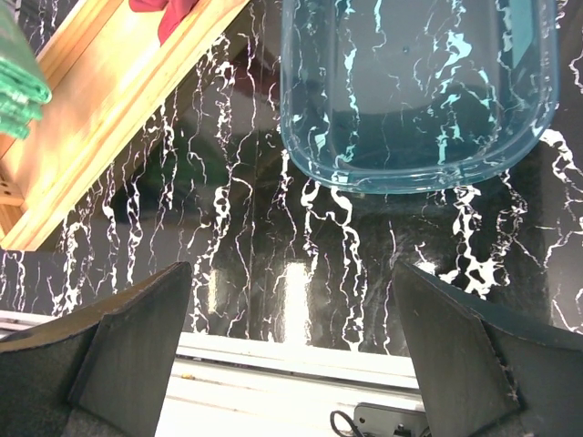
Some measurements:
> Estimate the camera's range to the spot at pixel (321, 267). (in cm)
roughly 43.1 cm
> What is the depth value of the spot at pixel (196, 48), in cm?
roughly 53.0 cm
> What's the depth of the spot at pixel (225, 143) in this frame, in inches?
roughly 20.0 in
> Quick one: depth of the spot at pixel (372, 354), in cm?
roughly 39.6 cm
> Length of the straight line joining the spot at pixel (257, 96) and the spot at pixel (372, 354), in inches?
roughly 14.4 in
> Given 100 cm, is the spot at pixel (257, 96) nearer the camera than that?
yes
